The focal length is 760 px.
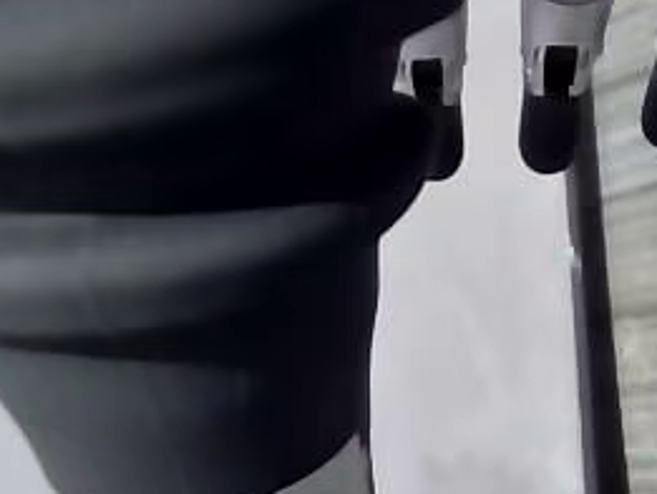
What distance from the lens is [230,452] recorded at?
2.38 inches

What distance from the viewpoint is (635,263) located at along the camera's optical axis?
688mm

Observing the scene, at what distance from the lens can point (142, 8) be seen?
0.153 feet

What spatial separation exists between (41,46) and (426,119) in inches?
1.25

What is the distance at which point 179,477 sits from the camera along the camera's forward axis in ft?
0.20

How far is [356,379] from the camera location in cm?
6.7

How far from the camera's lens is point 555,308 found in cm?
65.4

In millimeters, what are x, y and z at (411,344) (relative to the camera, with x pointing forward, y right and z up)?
(517, 58, -67)

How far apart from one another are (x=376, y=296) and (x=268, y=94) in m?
0.02

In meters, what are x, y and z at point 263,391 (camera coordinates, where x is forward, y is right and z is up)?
(0.059, -0.005, -0.011)

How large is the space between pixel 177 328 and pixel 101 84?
0.02m

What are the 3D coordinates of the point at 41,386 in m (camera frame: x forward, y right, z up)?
(0.060, -0.021, -0.011)

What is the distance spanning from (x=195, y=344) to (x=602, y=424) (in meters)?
0.67

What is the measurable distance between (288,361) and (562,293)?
644mm

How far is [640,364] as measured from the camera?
66.3 centimetres

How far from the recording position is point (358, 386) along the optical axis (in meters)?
0.07

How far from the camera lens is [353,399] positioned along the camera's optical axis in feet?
0.22
